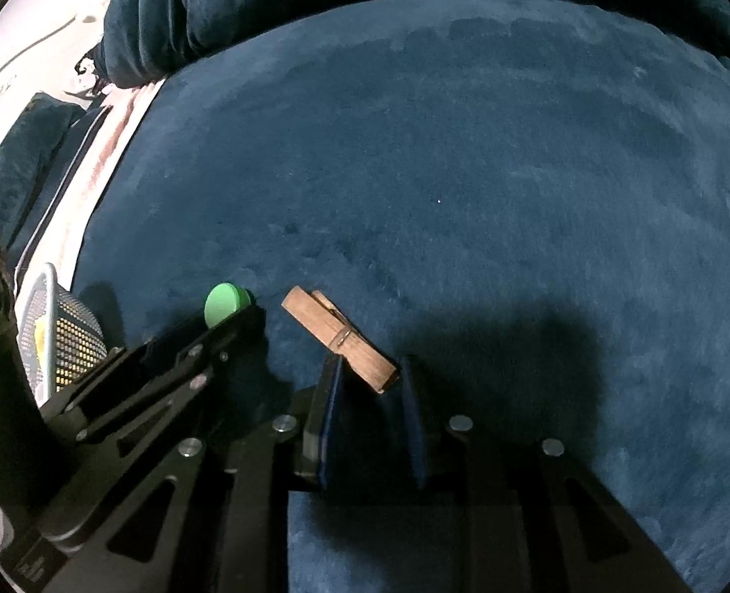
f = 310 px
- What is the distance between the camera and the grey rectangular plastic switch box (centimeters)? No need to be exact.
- Not in frame
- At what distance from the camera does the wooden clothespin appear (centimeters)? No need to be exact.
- 13 centimetres
